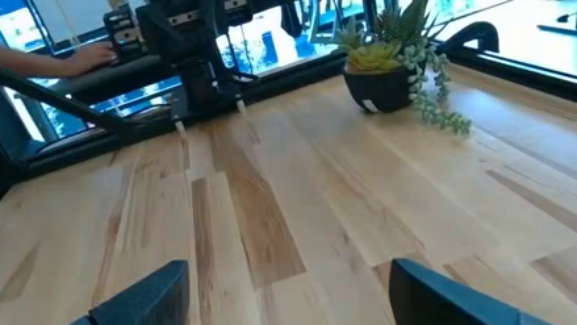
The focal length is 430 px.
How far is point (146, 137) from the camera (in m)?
0.73
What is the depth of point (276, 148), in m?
0.55
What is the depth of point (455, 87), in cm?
54.3
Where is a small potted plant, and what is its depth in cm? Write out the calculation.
Pixel: (393, 53)
Edge pixels: (349, 87), (448, 59)
Size in pixels = sqrt((448 - 349)^2 + (87 - 59)^2) = 103 px
Real size ≈ 11.9 cm
Depth = focal length * real size / size in pixels = 430 * 11.9 / 103 = 49.7 cm
